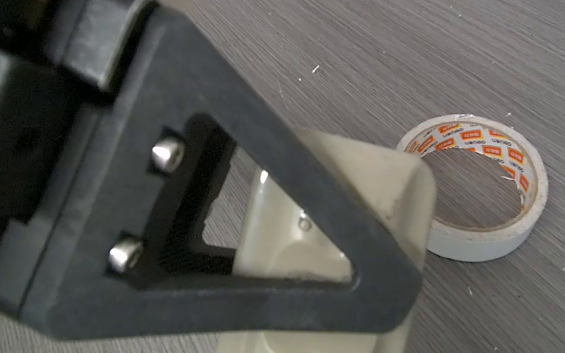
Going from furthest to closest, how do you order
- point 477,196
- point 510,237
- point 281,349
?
point 477,196 > point 510,237 > point 281,349

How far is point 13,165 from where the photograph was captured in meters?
0.072

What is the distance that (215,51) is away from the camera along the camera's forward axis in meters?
0.082

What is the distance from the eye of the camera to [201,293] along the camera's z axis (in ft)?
0.290

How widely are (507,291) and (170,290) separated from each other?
213 mm

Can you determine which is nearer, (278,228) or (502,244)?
(278,228)

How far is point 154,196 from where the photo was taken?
0.083m

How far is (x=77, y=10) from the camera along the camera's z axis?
0.076m

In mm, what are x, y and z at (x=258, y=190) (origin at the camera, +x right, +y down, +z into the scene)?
(-6, 3, 104)

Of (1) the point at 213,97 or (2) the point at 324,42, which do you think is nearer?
(1) the point at 213,97

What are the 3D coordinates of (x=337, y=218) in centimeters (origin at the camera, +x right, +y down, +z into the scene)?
(1.2, 0.9, 9.1)

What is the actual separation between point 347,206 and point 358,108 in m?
0.251

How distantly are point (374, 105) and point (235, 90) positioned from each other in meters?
0.261

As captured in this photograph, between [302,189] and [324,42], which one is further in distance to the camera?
[324,42]

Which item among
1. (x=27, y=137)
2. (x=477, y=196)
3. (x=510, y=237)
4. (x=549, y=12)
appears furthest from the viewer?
(x=549, y=12)

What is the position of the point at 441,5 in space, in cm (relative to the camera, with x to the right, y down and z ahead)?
(15.4, -15.5, 38.5)

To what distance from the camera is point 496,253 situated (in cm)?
23.6

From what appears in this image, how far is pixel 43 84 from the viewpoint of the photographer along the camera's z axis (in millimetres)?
71

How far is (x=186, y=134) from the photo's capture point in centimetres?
8.5

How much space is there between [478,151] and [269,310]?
0.244 metres

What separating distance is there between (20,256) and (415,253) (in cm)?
8.6

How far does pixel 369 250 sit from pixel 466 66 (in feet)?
0.972

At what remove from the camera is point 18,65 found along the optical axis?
2.56 inches
